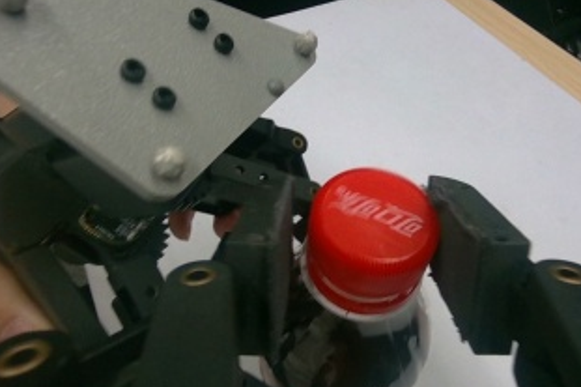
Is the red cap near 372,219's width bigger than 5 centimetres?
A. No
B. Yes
A
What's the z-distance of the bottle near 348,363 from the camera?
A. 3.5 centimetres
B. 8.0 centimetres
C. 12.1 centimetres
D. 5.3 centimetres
C
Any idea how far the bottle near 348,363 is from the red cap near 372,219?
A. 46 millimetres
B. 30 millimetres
A
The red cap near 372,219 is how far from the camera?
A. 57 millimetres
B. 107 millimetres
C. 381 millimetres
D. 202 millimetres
B
